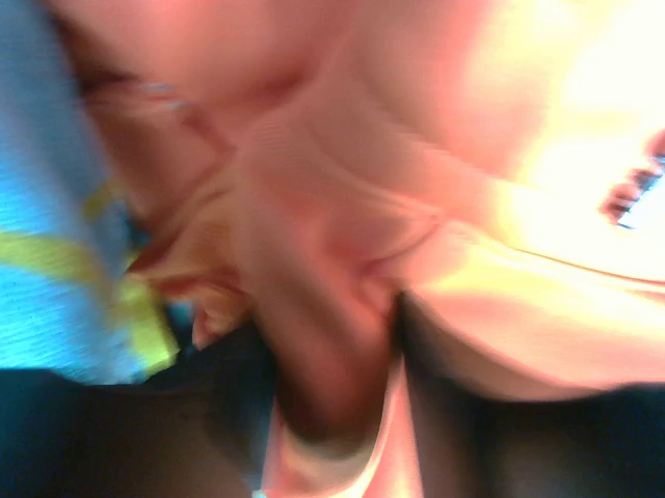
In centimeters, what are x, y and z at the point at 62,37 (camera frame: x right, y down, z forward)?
(-5.7, -4.4, 8.4)

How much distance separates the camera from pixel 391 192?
0.366 feet

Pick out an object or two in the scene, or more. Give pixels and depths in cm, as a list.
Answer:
- orange zip-up fabric jacket [343,228]: 11.7 cm

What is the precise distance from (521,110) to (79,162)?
0.103 meters

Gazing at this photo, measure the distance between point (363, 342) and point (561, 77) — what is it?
8.3 centimetres

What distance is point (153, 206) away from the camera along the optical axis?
11.6 cm

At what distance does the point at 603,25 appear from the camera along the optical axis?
0.089 metres

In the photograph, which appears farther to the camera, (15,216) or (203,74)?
(203,74)

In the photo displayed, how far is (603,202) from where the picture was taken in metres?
0.120

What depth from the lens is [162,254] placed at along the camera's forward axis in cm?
12.2

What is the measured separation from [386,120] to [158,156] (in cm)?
6.0

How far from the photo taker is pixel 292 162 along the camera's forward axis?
0.107m

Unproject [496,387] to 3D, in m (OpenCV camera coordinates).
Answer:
(0.025, 0.022, 0.064)

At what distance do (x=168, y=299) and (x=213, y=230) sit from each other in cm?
3.1

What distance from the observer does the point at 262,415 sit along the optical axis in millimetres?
101

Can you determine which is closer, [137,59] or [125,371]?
[137,59]

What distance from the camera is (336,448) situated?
0.124 metres
